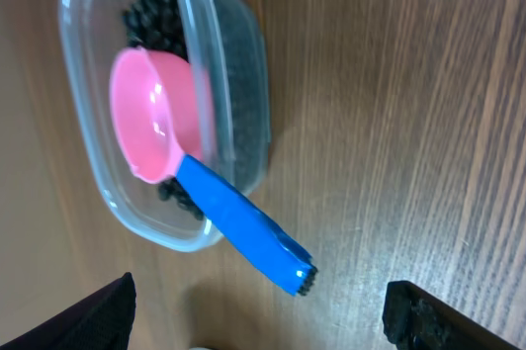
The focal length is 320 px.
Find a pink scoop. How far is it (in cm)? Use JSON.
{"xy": [161, 80], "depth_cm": 16.4}
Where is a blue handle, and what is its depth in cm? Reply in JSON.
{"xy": [278, 256], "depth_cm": 12.5}
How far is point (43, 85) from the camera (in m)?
0.393
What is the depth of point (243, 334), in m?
0.306
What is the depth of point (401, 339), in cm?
8.8
